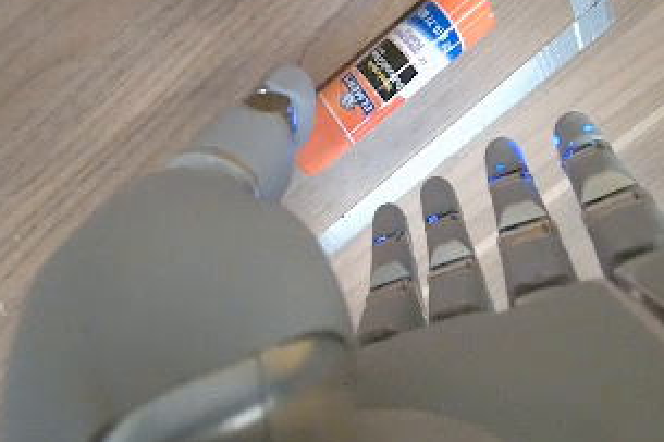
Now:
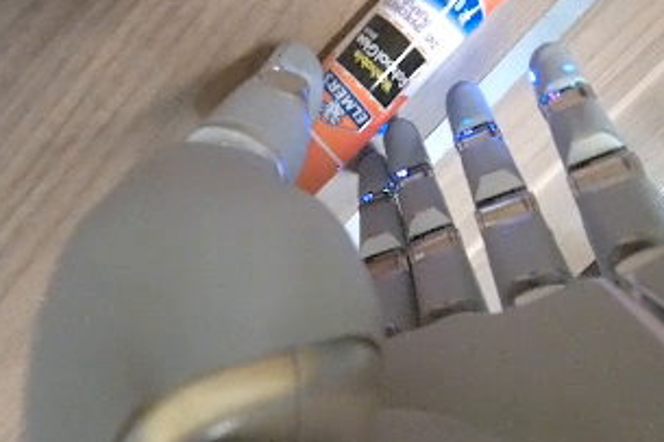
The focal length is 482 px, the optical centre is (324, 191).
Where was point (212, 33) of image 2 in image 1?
[274, 38]
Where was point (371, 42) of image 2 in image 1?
[380, 56]
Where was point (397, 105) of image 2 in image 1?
[395, 103]
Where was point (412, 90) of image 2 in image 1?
[408, 93]
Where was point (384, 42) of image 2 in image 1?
[390, 58]
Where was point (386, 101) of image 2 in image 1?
[386, 97]
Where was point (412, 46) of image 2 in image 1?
[409, 63]
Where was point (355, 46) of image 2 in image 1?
[370, 58]
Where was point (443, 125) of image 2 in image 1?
[442, 135]
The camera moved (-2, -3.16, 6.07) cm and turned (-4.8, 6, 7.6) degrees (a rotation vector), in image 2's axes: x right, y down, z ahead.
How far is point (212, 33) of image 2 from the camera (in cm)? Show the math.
Same point in image 1: (274, 38)
Lens distortion: small, but non-square pixels can throw off triangulation
Estimated depth ≈ 13.8 cm
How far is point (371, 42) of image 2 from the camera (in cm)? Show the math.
Same point in image 1: (380, 56)
Lens distortion: small, but non-square pixels can throw off triangulation
Estimated depth ≈ 14.6 cm
